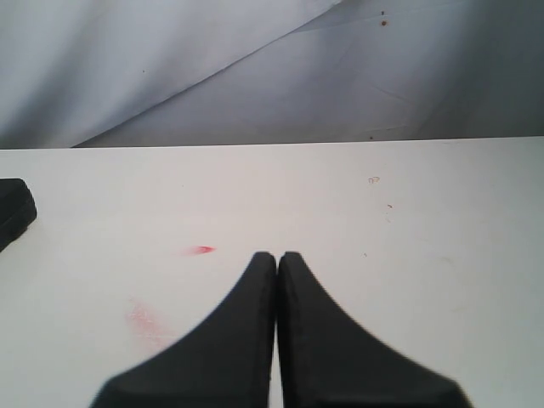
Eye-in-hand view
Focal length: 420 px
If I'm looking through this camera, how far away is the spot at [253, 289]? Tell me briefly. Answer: 9.3 centimeters or so.
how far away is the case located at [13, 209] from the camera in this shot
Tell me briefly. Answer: Depth: 47.9 centimeters.
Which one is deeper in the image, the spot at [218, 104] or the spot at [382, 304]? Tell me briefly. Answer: The spot at [218, 104] is further.
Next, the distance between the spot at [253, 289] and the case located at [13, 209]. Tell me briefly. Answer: Roughly 48.1 centimeters.
